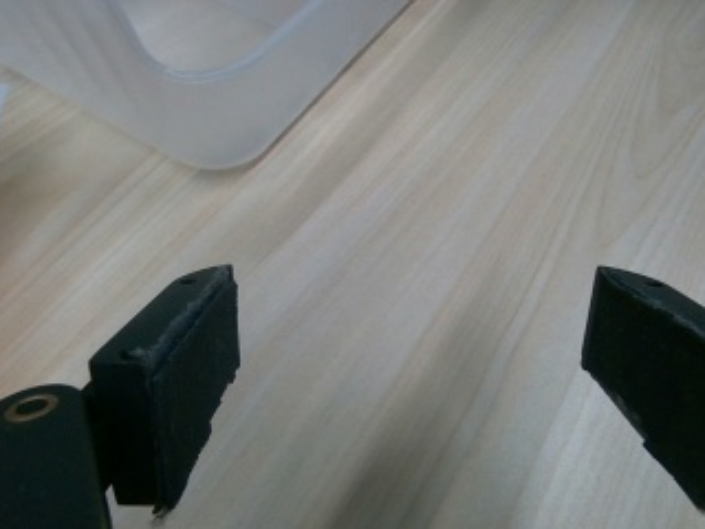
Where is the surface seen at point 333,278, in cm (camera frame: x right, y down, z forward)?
(-0.6, 0.5, 16.0)

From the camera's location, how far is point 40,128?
18.6 centimetres

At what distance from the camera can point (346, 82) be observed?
205mm

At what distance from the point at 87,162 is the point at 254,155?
0.205 ft

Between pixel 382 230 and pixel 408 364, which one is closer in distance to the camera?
pixel 408 364

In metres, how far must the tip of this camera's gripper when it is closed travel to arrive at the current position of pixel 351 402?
0.045

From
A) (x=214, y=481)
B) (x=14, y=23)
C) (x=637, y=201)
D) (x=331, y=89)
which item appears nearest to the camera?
(x=214, y=481)

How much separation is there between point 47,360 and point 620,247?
192 mm

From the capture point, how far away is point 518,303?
0.158 metres

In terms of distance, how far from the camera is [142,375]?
0.204ft

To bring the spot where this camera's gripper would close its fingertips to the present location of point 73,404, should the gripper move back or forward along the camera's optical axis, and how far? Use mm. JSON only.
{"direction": "back", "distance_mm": 52}

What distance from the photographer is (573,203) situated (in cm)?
17.8

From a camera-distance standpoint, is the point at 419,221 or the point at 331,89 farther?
the point at 331,89

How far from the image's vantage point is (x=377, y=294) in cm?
15.8

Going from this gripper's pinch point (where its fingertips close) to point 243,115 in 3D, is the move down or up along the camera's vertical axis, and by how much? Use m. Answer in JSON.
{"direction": "up", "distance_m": 0.055}

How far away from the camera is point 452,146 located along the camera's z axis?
0.190 metres

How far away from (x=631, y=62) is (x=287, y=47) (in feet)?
0.552

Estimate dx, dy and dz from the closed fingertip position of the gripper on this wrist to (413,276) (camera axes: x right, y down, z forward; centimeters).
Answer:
(0.7, -0.3, 4.8)

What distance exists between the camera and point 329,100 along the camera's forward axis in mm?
200

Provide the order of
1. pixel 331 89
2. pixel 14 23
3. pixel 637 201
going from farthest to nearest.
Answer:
pixel 331 89 → pixel 637 201 → pixel 14 23

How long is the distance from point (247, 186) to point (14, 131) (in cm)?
9.3

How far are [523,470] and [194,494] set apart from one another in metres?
0.090

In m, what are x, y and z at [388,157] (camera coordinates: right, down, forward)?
(0.014, -0.042, 0.186)

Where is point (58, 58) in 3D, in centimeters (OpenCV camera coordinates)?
(-9.4, -6.6, 15.6)

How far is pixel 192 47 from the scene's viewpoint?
0.690 feet

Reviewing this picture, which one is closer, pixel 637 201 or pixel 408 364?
pixel 408 364

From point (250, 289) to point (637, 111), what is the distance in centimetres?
18.1
